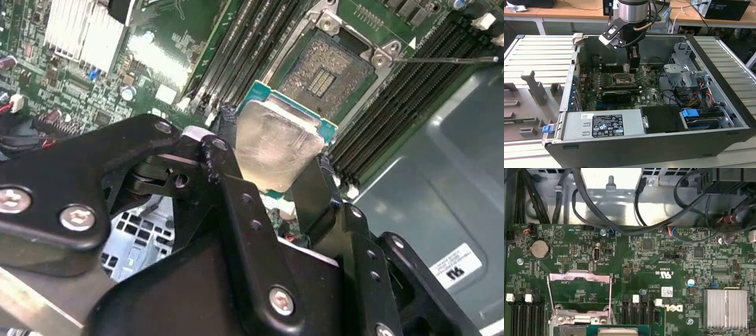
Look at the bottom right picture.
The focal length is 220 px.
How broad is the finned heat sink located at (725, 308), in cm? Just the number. 4.6
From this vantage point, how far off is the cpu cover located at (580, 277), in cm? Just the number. 25.3
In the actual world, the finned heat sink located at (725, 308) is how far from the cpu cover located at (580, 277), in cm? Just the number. 16.3
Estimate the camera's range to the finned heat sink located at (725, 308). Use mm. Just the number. 240
